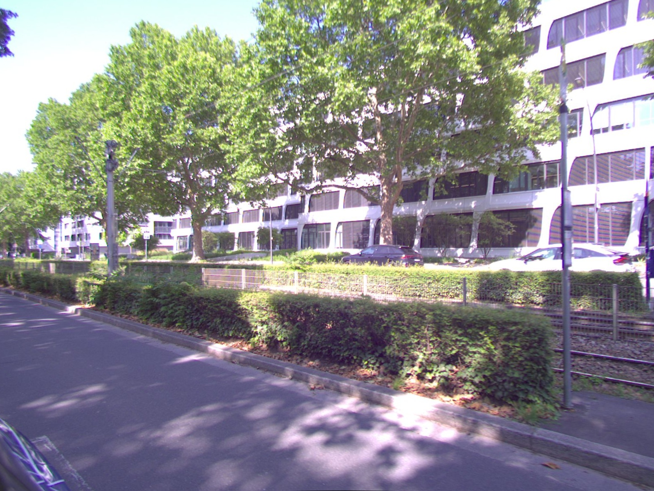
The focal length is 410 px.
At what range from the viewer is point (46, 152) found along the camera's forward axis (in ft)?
180

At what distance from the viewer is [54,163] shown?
5704 centimetres

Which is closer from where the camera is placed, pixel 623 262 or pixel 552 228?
pixel 623 262

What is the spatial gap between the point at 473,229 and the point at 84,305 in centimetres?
3050

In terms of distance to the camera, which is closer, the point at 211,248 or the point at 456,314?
the point at 456,314

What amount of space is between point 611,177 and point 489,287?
2444 centimetres

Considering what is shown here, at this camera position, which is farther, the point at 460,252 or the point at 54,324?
the point at 460,252

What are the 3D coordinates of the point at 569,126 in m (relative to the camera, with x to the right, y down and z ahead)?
(2.13, -1.01, 3.47)

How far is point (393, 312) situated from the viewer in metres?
10.2

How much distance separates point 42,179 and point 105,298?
57.0 meters

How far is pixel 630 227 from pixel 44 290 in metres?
33.6

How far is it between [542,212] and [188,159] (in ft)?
115

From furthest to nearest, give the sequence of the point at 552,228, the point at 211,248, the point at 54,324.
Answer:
1. the point at 211,248
2. the point at 552,228
3. the point at 54,324

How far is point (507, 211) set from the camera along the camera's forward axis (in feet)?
109

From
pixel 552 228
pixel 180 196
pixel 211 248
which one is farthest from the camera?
pixel 211 248

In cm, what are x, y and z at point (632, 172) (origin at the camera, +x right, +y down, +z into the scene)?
(2117, -488, 2722)

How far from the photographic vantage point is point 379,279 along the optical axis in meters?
13.3

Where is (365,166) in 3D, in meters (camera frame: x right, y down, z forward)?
(2.90, -5.73, 30.43)

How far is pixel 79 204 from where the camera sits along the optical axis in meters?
56.8

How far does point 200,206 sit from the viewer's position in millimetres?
43704

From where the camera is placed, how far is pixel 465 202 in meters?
35.7

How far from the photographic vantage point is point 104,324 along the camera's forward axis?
30.9 feet

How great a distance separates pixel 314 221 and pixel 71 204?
32257mm
